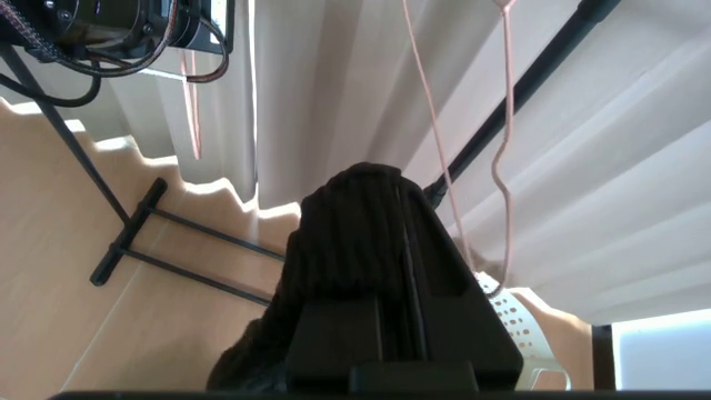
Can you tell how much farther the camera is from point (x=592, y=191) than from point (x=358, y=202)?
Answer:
712 mm
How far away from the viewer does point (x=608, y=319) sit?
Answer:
1362 mm
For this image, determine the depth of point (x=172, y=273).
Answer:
1220 mm
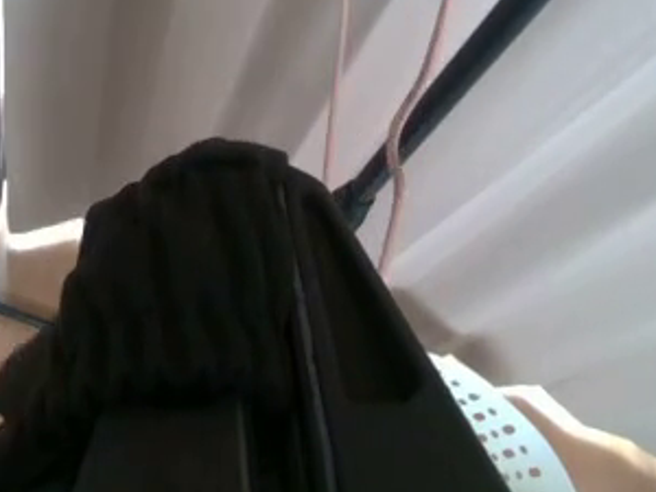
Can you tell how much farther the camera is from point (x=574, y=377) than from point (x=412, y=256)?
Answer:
261 mm
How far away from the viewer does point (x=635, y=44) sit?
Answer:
715 mm
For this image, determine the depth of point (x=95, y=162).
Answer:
1145 mm
